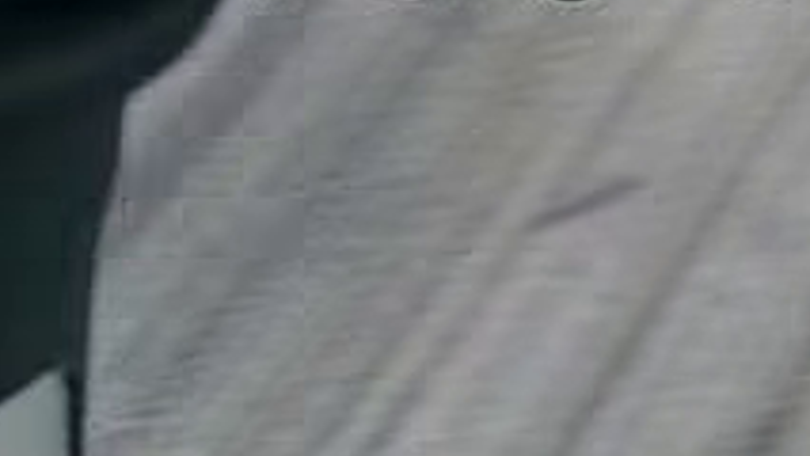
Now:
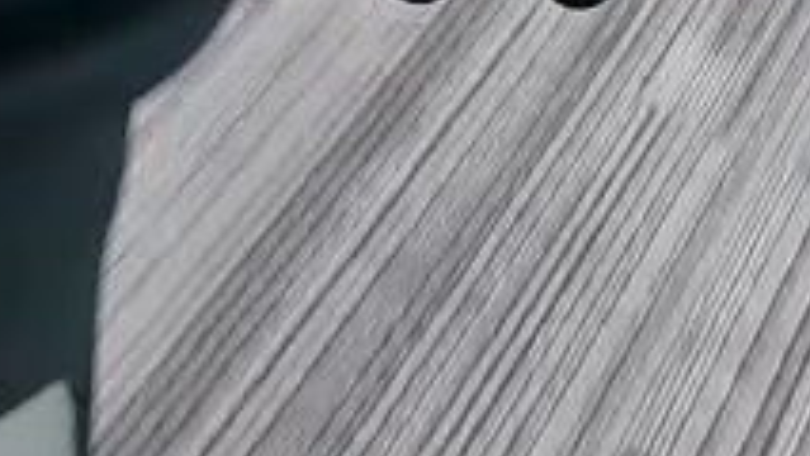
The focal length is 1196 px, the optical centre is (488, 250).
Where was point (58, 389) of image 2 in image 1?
on the gripper
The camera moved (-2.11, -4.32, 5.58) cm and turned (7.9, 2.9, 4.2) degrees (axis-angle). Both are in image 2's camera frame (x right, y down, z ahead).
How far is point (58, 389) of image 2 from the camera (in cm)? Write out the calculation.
Same point in image 1: it moves with the camera, so can't triangulate
Depth ≈ 6.6 cm
